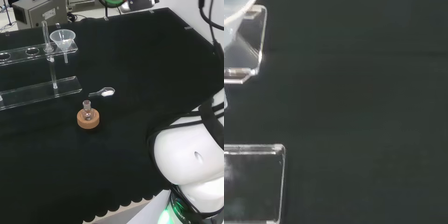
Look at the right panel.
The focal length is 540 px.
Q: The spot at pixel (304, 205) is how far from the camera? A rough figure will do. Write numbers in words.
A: Fifty-two centimetres
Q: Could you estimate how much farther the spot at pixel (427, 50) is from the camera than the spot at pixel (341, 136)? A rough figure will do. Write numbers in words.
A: Ten centimetres
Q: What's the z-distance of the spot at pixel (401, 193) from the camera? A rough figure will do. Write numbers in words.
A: Fifty-three centimetres
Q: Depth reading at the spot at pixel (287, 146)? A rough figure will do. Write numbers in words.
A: Fifty-seven centimetres
